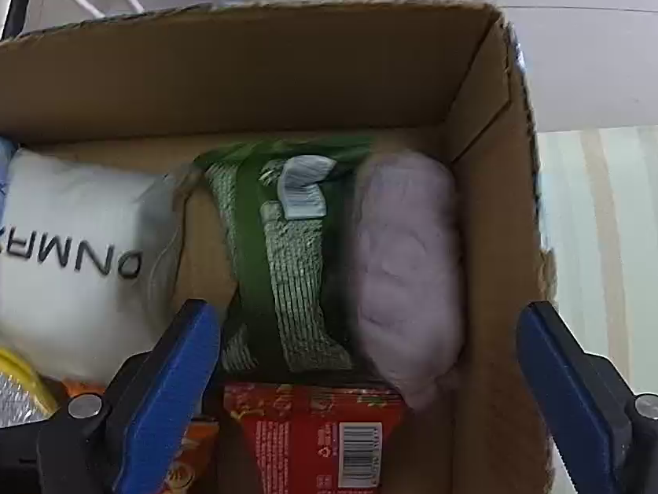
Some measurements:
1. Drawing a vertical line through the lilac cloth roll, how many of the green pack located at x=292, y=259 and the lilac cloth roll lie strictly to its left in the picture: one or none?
one
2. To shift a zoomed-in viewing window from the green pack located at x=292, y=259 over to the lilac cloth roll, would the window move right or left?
right
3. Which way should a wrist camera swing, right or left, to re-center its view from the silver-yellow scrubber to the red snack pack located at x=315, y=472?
right
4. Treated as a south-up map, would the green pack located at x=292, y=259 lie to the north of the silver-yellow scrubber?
no
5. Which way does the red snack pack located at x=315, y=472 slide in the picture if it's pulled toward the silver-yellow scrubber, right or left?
left
